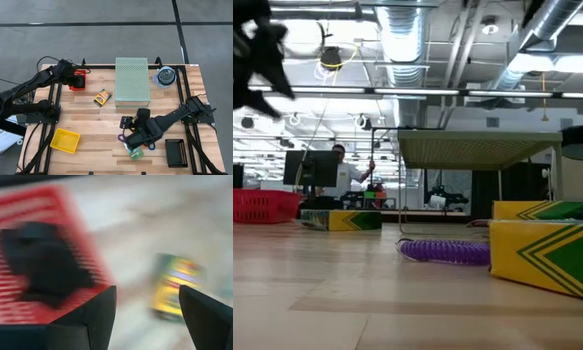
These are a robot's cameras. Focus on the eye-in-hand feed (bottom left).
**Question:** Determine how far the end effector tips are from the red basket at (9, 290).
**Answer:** Right now, the red basket at (9, 290) is 0.178 meters from the gripper tips.

